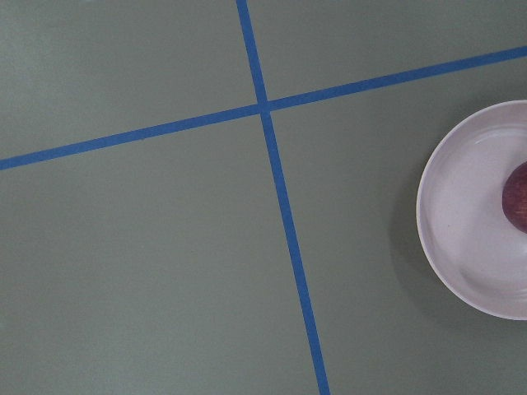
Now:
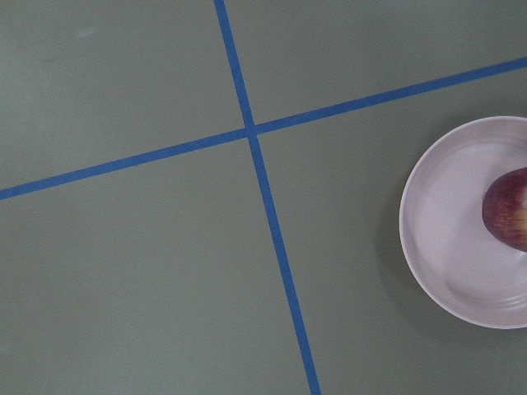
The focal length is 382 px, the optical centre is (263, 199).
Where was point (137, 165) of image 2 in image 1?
[142, 140]
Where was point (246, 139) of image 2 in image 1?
[258, 116]
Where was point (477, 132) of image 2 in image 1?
[500, 116]
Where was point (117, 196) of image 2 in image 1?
[121, 171]
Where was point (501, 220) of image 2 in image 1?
[524, 207]
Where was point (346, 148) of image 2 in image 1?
[362, 129]
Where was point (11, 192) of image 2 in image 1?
[8, 164]
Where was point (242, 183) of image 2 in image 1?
[253, 161]
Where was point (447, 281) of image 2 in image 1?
[463, 270]
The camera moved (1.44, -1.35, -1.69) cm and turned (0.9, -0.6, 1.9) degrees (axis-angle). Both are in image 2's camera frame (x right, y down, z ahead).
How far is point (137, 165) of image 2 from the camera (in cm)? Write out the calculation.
Match in image 1: (142, 140)
Lens distortion: small
With the camera's turn undone = (142, 140) rotated by (-0.9, 0.6, -1.9) degrees = (145, 150)
Disparity in y = 150 - 165 = -15 px
Pixels from centre = 150 - 199 = -49 px
Depth = (focal length * move down - pixels from centre * move ahead) / disparity = (382 * (-1.35) - (-49) * (-1.69)) / (-15) = (-515.7 - 82.81) / (-15) = -598.51 / (-15) = 39.9 cm
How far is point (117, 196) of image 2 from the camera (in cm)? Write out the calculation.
Match in image 1: (121, 171)
Lens distortion: small
With the camera's turn undone = (121, 171) rotated by (-0.9, 0.6, -1.9) degrees = (125, 182)
Disparity in y = 182 - 196 = -14 px
Pixels from centre = 182 - 199 = -17 px
Depth = (focal length * move down - pixels from centre * move ahead) / disparity = (382 * (-1.35) - (-17) * (-1.69)) / (-14) = (-515.7 - 28.73) / (-14) = -544.43 / (-14) = 38.9 cm
